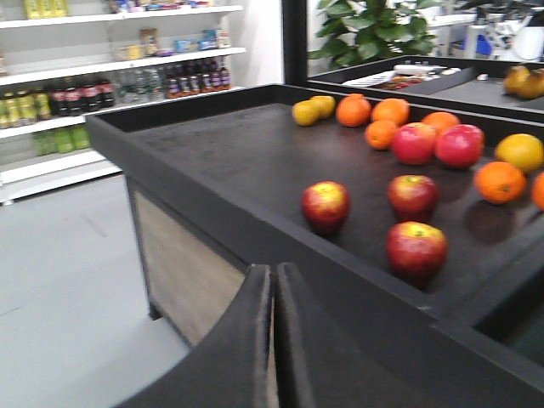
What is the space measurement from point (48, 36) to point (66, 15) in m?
0.258

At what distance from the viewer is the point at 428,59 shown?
1970 mm

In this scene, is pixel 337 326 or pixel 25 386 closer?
pixel 337 326

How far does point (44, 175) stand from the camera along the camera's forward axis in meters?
2.740

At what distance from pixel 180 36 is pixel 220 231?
306.3 centimetres

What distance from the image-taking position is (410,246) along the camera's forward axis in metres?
0.513

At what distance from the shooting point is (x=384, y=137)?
1.028 meters

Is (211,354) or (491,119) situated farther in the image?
(491,119)

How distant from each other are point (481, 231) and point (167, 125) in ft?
3.380

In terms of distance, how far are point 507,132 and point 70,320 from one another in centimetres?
155.5

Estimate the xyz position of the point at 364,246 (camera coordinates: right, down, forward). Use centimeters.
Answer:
(14.6, 8.4, 64.5)

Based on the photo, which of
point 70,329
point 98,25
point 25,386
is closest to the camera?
point 25,386

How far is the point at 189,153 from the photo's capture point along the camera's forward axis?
1.110 meters

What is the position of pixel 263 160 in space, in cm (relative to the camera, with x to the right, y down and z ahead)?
(-1.5, -7.7, 103.3)

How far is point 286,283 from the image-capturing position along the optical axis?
4.06 inches

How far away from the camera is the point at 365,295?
462 millimetres

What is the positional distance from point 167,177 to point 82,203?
195.9cm

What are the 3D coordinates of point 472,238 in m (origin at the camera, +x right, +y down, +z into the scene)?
(0.311, 0.072, 0.648)

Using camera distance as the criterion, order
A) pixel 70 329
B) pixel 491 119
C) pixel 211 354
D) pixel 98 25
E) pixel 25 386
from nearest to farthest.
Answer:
1. pixel 211 354
2. pixel 491 119
3. pixel 25 386
4. pixel 70 329
5. pixel 98 25

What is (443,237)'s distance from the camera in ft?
1.723

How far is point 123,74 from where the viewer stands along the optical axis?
313.8 centimetres

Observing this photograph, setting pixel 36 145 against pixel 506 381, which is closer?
pixel 506 381

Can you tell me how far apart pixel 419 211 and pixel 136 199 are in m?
0.926
